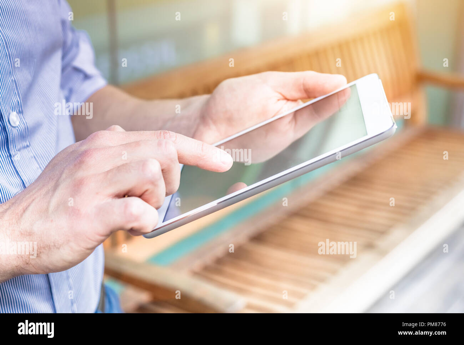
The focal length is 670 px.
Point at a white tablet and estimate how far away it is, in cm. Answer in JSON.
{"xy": [283, 150], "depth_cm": 47.2}
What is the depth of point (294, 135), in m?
0.48
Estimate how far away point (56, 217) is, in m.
0.37
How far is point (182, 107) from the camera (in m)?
0.52
